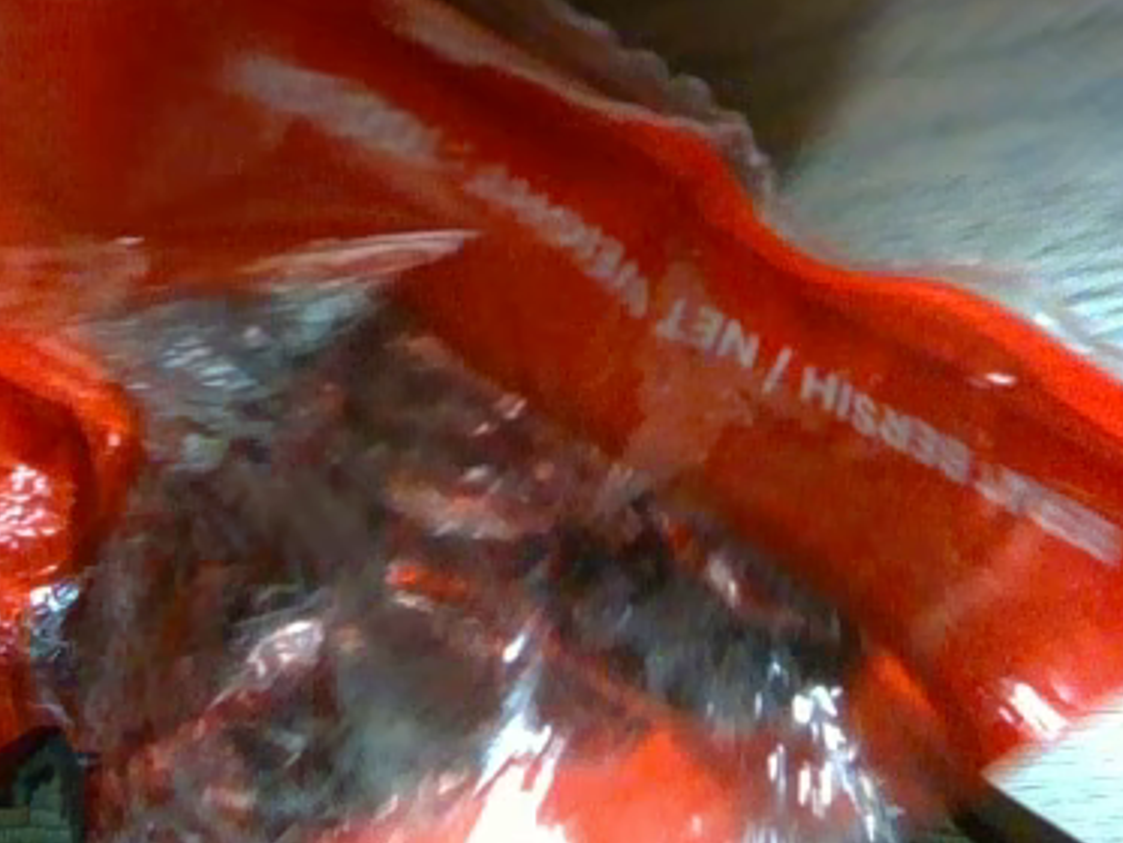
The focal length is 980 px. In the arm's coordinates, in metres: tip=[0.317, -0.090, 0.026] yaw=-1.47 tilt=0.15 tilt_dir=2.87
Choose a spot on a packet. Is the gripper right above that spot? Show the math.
Packet: pixel (540, 543)
Spot straight below the gripper: (457, 775)
Gap right in the image ≈ 0.007 m
Gap up in the image ≈ 0.027 m
Image right, in the arm's axes = (cos(yaw), sin(yaw)) = (cos(-1.47), sin(-1.47)) = (0.101, -0.995)
Image up, in the arm's axes = (-sin(yaw), cos(yaw)) = (0.995, 0.101)
Move = gap right * image right + gap up * image up = 0.007 * (0.101, -0.995) + 0.027 * (0.995, 0.101) = (0.028, -0.004) m
New position = tip + move = (0.317, -0.090) + (0.028, -0.004) = (0.345, -0.094) m
Length of the move = sqrt(0.028^2 + (-0.004)^2) = 0.028 m
Lined up (within 0.02 m)? 0.028 >= 0.02, so no
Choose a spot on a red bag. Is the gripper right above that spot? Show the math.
Red bag: pixel (200, 106)
Spot straight below the gripper: (457, 775)
Gap right in the image ≈ -0.023 m
Gap up in the image ≈ 0.058 m
Image right, in the arm's axes = (cos(yaw), sin(yaw)) = (cos(-1.47), sin(-1.47)) = (0.101, -0.995)
Image up, in the arm's axes = (-sin(yaw), cos(yaw)) = (0.995, 0.101)
Move = gap right * image right + gap up * image up = -0.023 * (0.101, -0.995) + 0.058 * (0.995, 0.101) = (0.055, 0.029) m
New position = tip + move = (0.317, -0.090) + (0.055, 0.029) = (0.372, -0.061) m
Length of the move = sqrt(0.055^2 + 0.029^2) = 0.062 m
Lined up (within 0.02 m)? 0.062 >= 0.02, so no
